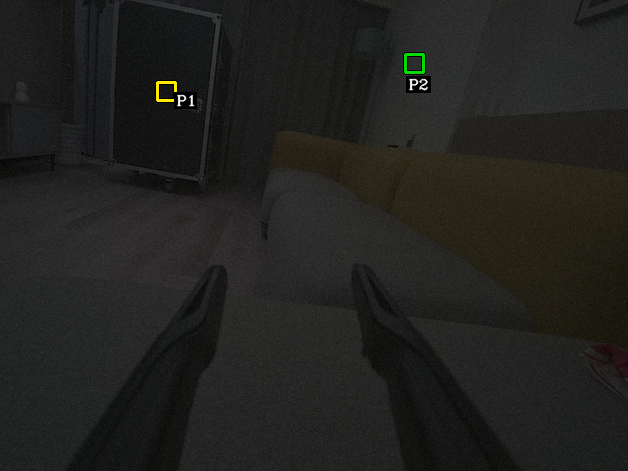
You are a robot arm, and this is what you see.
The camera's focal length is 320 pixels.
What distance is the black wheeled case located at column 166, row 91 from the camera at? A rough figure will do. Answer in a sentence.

The scene depth at the black wheeled case located at column 166, row 91 is 224cm.

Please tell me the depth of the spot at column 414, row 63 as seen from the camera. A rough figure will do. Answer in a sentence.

The spot at column 414, row 63 has a depth from the camera of 256cm.

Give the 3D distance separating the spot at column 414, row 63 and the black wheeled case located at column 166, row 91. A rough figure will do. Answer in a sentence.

The actual distance between the spot at column 414, row 63 and the black wheeled case located at column 166, row 91 is close to 187cm.

